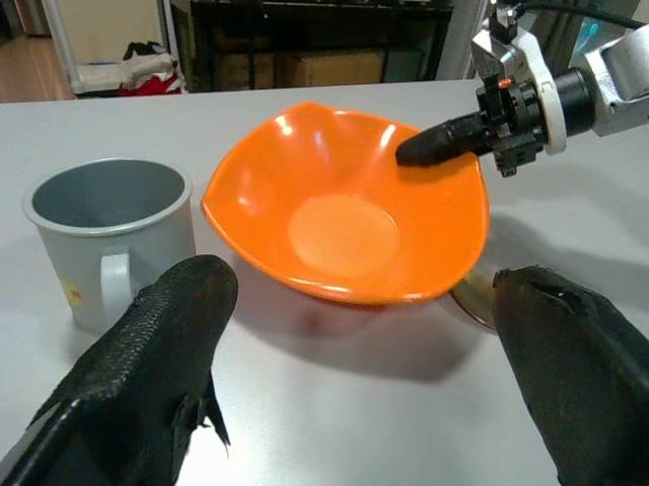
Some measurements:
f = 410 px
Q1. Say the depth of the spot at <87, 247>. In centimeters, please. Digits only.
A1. 20.7

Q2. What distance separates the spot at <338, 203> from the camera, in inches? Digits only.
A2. 13.9

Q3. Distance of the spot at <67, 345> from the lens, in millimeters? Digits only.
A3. 243

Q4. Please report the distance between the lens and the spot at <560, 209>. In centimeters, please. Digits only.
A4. 41.9

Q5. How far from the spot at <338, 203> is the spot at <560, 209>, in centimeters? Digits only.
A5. 23.8

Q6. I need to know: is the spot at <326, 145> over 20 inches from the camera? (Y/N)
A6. N

